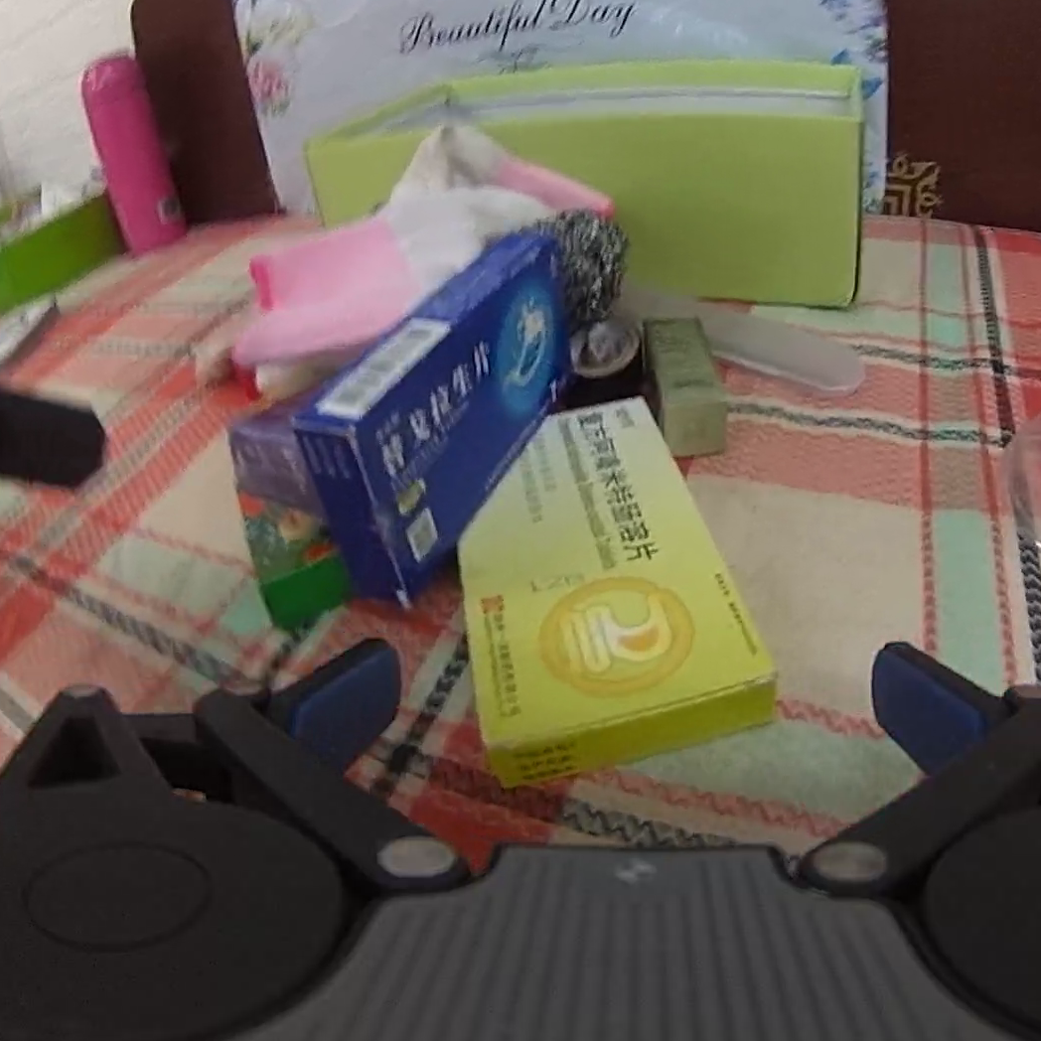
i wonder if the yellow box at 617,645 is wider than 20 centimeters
No.
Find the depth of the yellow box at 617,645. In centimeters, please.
Approx. 16.4 centimeters.
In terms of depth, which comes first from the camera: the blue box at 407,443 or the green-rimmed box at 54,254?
The blue box.
